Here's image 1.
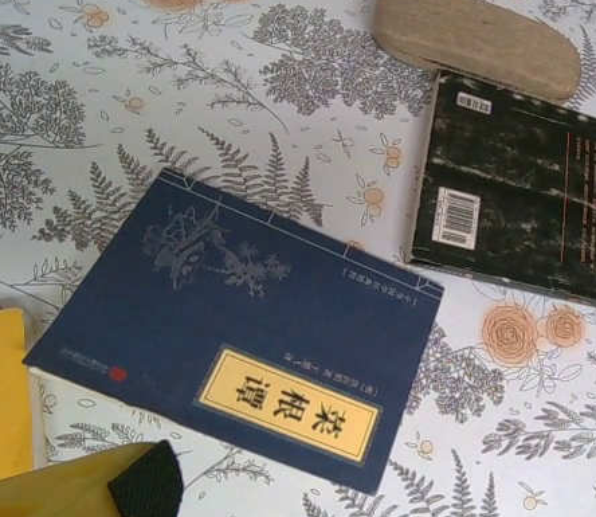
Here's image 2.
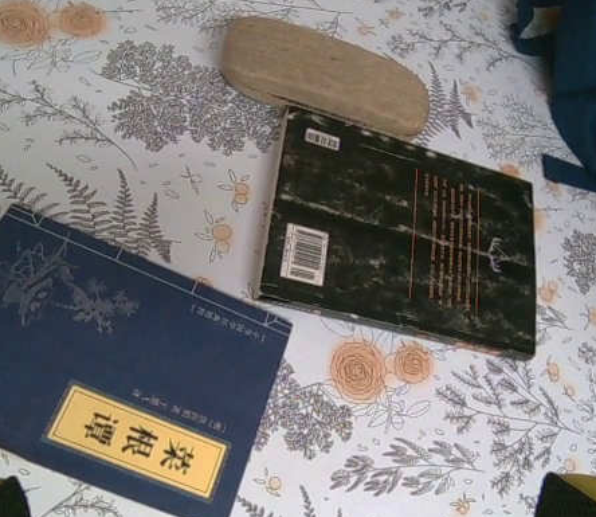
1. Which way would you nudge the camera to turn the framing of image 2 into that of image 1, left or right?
Left.
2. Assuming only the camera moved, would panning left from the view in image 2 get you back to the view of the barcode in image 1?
Yes.
